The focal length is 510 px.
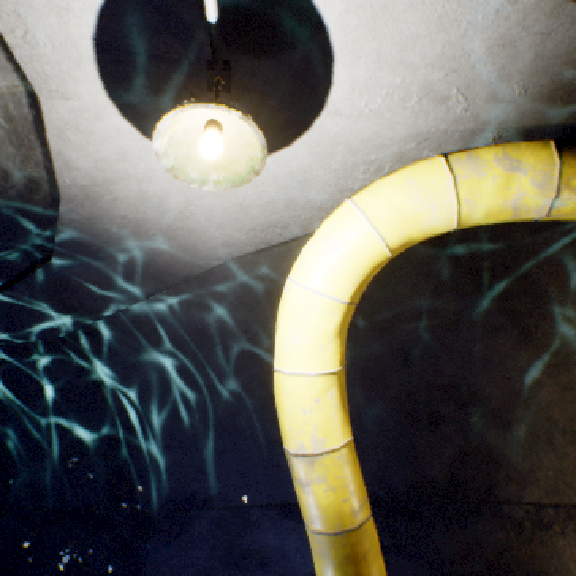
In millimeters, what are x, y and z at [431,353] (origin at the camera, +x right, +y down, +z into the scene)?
(1108, 530, 4038)

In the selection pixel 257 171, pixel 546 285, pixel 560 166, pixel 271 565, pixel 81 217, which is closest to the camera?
pixel 257 171

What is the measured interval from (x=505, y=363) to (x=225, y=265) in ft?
7.47

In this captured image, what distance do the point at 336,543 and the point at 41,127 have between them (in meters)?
2.93

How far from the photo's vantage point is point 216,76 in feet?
7.87

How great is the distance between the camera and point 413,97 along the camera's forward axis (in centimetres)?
259

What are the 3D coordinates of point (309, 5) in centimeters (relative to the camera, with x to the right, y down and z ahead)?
(8, -115, 220)

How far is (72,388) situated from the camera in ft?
18.9

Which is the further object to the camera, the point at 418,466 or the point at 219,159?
the point at 418,466

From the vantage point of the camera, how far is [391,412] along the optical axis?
416 cm

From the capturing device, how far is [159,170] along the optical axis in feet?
9.87

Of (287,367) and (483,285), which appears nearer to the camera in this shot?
(287,367)

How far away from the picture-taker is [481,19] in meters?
2.27

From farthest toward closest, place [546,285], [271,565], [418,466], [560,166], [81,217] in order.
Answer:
[271,565] → [418,466] → [546,285] → [81,217] → [560,166]

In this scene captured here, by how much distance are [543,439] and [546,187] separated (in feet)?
7.29

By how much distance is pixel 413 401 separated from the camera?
13.5ft

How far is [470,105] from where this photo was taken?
2636mm

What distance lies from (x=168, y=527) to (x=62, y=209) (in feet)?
12.3

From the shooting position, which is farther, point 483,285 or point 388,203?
point 483,285

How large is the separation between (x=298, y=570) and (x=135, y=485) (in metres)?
2.42

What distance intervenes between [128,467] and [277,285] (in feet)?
10.9

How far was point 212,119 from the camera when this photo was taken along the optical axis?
2239 millimetres

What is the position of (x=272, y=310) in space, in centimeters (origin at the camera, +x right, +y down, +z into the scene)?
(-14, 20, 424)
